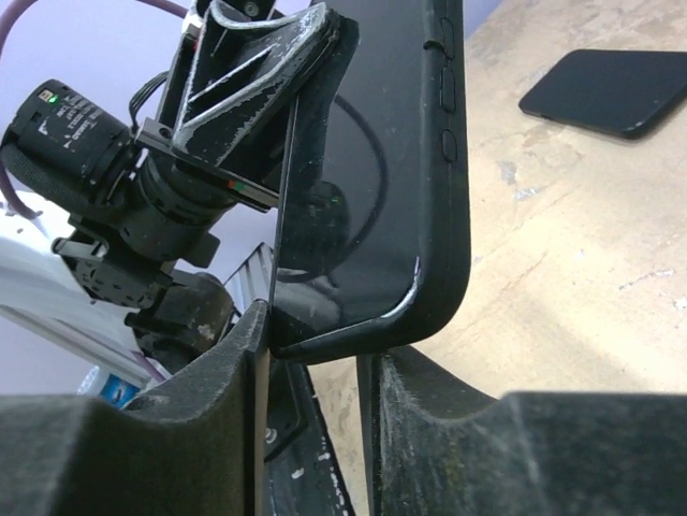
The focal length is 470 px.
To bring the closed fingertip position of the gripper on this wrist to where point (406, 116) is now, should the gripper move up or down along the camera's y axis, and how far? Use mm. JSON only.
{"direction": "up", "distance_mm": 50}

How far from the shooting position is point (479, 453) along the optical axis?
41mm

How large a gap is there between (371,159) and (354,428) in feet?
0.953

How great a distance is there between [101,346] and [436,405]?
2.453ft

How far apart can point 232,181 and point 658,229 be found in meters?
0.245

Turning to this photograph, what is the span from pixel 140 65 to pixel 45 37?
10.9 cm

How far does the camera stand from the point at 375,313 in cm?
9.7

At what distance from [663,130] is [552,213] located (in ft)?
0.278

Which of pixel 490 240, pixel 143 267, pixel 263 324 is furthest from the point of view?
pixel 490 240

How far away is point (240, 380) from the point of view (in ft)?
0.289

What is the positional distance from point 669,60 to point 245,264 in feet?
1.896

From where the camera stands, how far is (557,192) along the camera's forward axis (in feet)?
1.159

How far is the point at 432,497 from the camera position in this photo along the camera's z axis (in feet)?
0.187

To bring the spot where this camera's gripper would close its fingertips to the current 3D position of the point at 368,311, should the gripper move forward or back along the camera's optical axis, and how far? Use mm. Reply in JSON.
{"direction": "back", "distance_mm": 50}

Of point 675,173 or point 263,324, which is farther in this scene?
point 675,173

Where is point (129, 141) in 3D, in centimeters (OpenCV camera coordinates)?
(-12.4, -6.7, 26.4)

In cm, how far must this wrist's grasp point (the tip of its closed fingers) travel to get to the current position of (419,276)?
6.5

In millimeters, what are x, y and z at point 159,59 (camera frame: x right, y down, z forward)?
(-237, -254, 588)

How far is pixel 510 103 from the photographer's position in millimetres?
472

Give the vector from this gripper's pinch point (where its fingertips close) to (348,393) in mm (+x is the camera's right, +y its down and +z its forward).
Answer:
(13, 96, 240)

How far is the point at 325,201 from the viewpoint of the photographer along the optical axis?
128 mm

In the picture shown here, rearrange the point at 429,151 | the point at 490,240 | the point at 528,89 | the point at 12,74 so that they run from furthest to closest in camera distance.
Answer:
the point at 12,74, the point at 528,89, the point at 490,240, the point at 429,151

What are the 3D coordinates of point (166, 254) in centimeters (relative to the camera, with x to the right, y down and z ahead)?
(-11.4, -0.2, 29.4)

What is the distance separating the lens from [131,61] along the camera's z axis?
0.580m

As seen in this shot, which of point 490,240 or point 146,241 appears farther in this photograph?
point 490,240

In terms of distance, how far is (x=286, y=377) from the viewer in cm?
44.6

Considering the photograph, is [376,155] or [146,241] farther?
[146,241]
